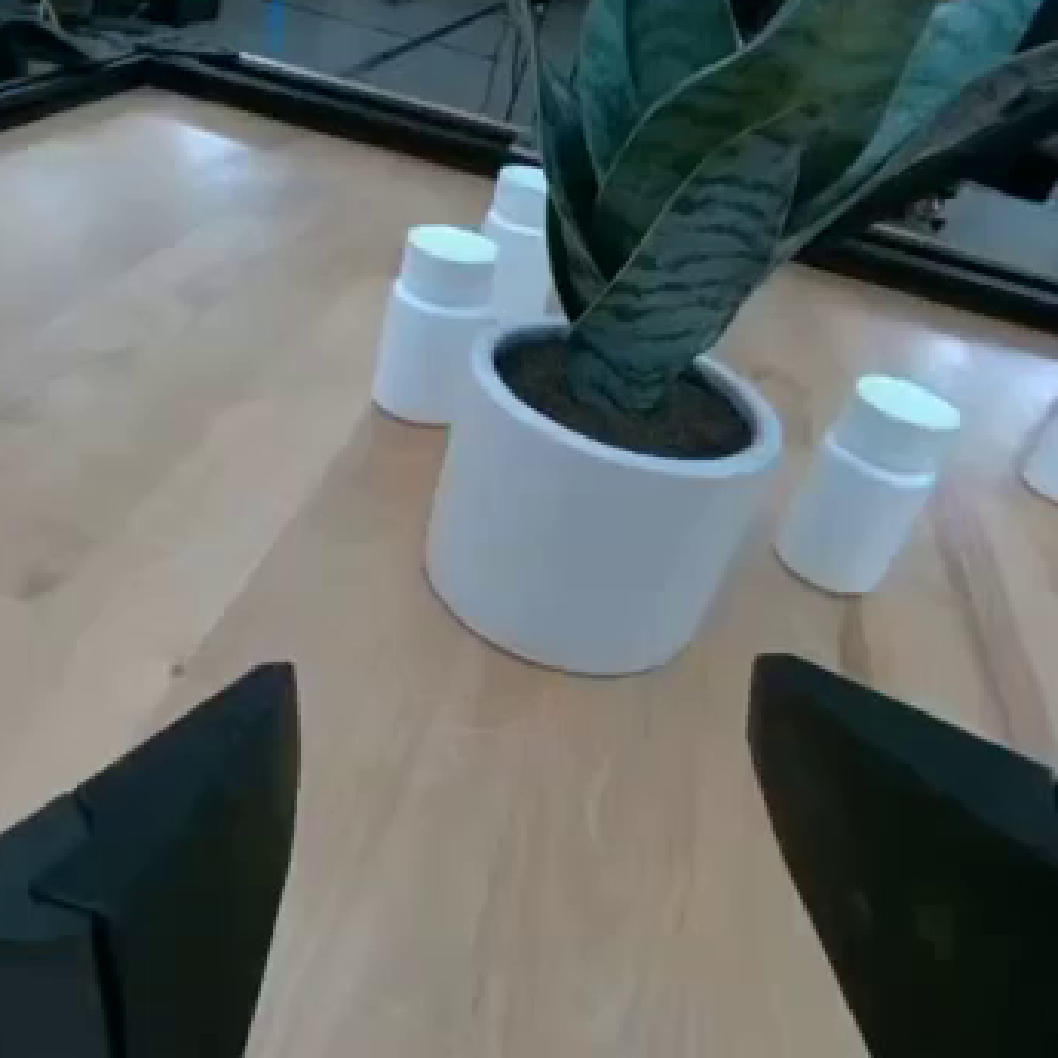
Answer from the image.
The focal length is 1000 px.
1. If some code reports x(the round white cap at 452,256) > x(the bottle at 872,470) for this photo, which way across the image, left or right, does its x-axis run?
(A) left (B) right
(A) left
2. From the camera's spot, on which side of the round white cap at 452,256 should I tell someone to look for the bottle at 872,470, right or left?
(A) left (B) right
(B) right
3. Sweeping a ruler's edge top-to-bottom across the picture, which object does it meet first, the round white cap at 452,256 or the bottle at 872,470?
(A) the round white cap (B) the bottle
(A) the round white cap
